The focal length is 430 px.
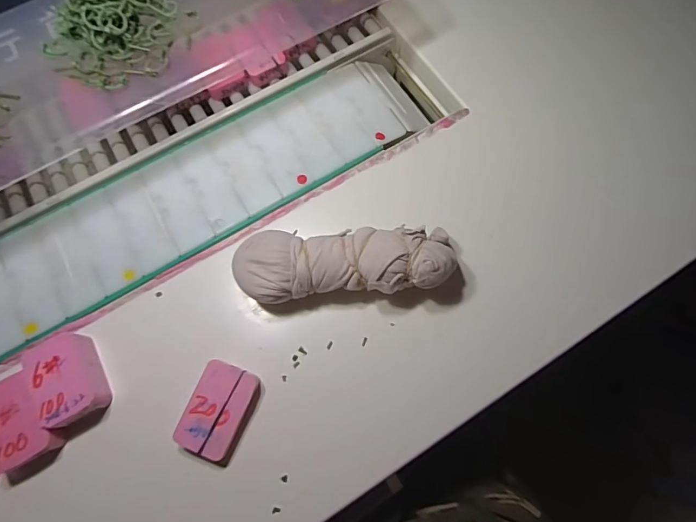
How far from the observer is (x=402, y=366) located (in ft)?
1.293

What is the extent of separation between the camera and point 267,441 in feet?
1.244

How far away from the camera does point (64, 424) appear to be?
374mm

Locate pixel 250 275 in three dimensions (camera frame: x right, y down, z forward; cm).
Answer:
(-8.4, 1.2, 37.3)

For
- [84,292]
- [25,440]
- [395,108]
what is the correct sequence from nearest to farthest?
[25,440] → [84,292] → [395,108]

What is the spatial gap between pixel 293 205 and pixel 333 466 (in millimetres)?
246

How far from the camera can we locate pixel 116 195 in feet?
1.476

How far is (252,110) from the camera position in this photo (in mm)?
475

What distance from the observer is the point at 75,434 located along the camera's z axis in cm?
39.2

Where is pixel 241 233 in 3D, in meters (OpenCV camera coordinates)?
(-0.107, -0.029, 0.435)

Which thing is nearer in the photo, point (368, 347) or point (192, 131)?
point (368, 347)

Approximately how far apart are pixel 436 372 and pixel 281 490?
16.4 cm

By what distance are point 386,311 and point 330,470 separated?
0.143 m

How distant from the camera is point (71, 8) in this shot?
356mm

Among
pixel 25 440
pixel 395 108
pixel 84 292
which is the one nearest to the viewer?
pixel 25 440

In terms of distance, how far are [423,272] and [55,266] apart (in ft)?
1.167

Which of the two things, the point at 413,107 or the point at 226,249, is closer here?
the point at 226,249

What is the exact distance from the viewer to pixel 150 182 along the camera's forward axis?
17.74 inches

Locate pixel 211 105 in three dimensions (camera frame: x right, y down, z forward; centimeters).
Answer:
(-15.7, -18.0, 48.6)

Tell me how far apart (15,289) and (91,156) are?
157 millimetres

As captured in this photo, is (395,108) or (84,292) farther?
(395,108)

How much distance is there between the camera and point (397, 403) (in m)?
0.387

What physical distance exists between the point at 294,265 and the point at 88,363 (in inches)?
8.02
